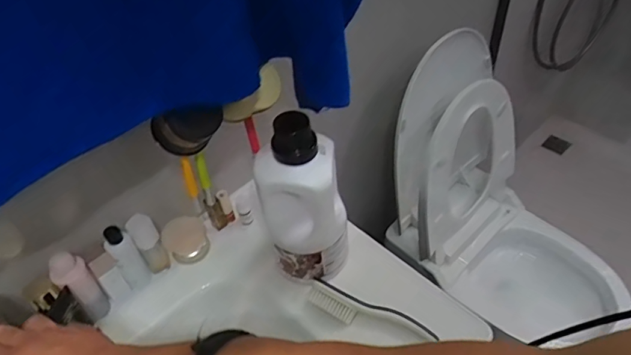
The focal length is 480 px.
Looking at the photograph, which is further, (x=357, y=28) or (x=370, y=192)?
(x=370, y=192)

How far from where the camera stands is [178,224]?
0.772 m

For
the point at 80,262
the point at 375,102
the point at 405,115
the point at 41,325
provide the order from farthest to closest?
the point at 375,102 → the point at 405,115 → the point at 80,262 → the point at 41,325

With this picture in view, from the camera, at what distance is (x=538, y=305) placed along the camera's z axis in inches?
51.80

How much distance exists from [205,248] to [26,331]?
0.358 m

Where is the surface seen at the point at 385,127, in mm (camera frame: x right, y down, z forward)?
(175, -123, 1183)

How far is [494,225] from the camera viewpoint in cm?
136.8

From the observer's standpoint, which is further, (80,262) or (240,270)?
(240,270)

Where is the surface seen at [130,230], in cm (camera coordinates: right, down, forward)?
(-28.0, 8.0, 72.2)

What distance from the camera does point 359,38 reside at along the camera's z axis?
1061mm

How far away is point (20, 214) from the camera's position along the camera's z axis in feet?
2.100

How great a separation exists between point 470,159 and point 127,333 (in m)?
0.980

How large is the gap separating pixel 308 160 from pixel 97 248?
34.3 cm

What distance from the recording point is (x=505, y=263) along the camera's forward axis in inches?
53.69

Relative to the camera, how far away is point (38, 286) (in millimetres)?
666

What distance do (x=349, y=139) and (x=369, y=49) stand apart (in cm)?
29.2

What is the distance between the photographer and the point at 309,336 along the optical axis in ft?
2.326

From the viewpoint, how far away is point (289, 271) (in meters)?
0.740

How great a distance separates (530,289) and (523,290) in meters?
0.020

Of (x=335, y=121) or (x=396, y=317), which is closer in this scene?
(x=396, y=317)

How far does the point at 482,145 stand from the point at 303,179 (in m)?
0.813

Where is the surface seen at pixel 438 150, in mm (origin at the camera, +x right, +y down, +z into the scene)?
(300, -66, 1164)

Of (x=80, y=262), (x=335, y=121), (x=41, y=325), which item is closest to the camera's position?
(x=41, y=325)
